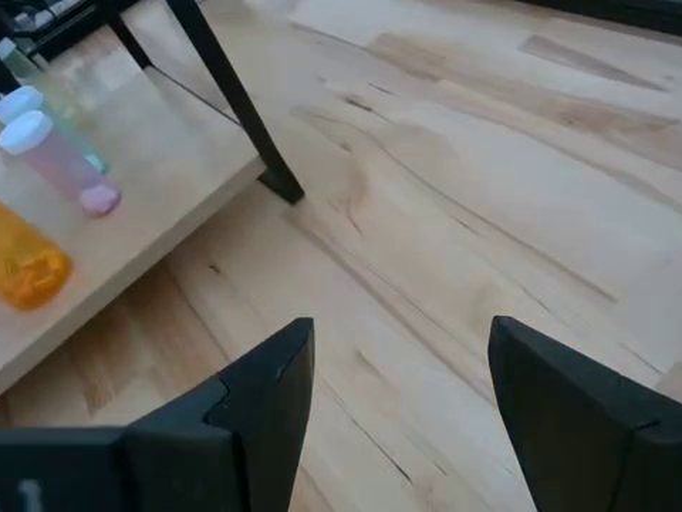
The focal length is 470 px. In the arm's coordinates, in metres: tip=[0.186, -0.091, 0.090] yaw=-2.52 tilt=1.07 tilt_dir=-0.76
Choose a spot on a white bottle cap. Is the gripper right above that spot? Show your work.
White bottle cap: pixel (29, 130)
Spot straight below the gripper: (466, 455)
Gap right in the image ≈ -0.184 m
Gap up in the image ≈ 0.144 m
Image right, in the arm's axes = (cos(yaw), sin(yaw)) = (cos(-2.52), sin(-2.52)) = (-0.813, -0.582)
Image up, in the arm's axes = (-sin(yaw), cos(yaw)) = (0.582, -0.813)
Move = gap right × image right + gap up × image up = -0.184 × (-0.813, -0.582) + 0.144 × (0.582, -0.813) = (0.233, -0.010) m
Goal = tip + move = (0.186, -0.091) + (0.233, -0.010) = (0.419, -0.101) m
Distance to move = √(0.233² + (-0.010)²) = 0.233 m
Lined up (within 0.02 m)? 0.233 ≥ 0.02, so no
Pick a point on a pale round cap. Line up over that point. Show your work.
Pale round cap: pixel (24, 98)
Spot straight below the gripper: (466, 455)
Gap right in the image ≈ -0.203 m
Gap up in the image ≈ 0.177 m
Image right, in the arm's axes = (cos(yaw), sin(yaw)) = (cos(-2.52), sin(-2.52)) = (-0.813, -0.582)
Image up, in the arm's axes = (-sin(yaw), cos(yaw)) = (0.582, -0.813)
Move = gap right × image right + gap up × image up = -0.203 × (-0.813, -0.582) + 0.177 × (0.582, -0.813) = (0.268, -0.026) m
Goal = tip + move = (0.186, -0.091) + (0.268, -0.026) = (0.454, -0.117) m
Distance to move = √(0.268² + (-0.026)²) = 0.269 m
Already lined up (within 0.02 m)? 0.269 ≥ 0.02, so no
